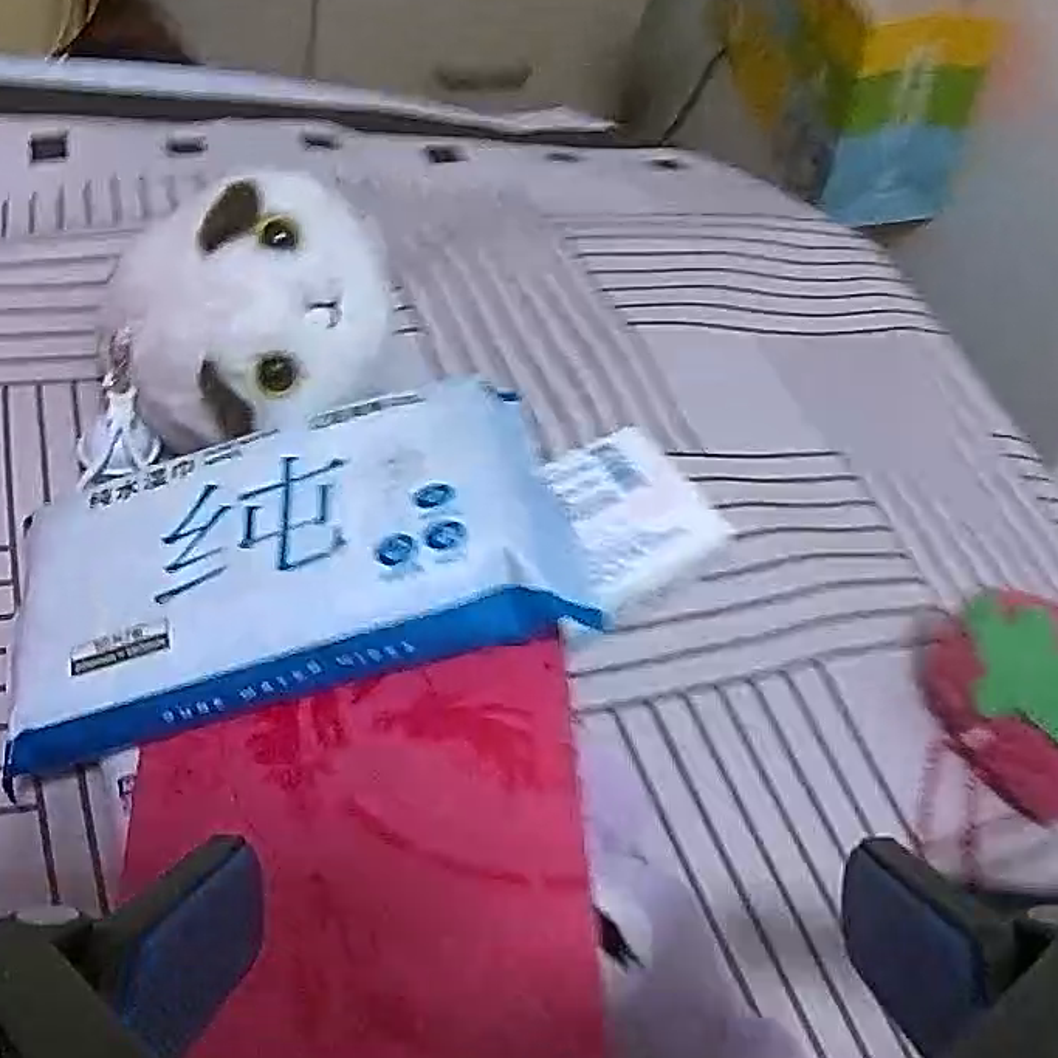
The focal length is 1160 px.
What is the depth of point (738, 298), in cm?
41.5
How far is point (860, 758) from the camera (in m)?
0.29
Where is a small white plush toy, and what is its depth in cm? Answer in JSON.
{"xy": [248, 304], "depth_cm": 25.1}
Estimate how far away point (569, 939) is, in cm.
18.5
